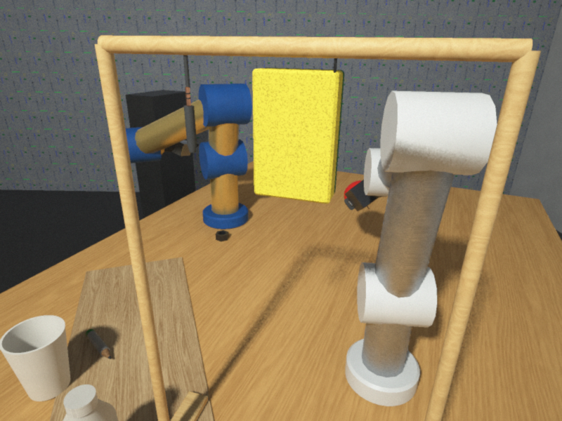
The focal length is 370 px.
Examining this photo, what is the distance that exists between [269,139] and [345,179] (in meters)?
1.25

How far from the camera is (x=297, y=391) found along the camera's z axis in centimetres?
56.1

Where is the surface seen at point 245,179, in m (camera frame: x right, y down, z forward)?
(-0.140, -0.121, 1.465)

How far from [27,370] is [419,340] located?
61.2 cm

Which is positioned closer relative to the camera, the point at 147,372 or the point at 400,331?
the point at 400,331

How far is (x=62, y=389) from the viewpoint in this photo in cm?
54.9

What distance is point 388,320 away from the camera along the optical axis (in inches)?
19.56

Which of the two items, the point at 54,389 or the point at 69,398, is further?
the point at 54,389

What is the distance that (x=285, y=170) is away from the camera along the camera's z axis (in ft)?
0.92

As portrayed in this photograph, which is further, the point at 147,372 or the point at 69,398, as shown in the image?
the point at 147,372

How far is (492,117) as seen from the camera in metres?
0.35

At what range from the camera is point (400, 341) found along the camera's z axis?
0.52 m

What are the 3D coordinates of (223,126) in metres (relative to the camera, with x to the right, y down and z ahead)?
(-0.146, -0.213, 0.944)

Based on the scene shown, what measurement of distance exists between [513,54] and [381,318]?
0.37 meters

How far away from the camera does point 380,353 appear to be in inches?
20.94

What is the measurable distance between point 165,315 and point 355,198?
444 mm

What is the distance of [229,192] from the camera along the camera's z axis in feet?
3.44
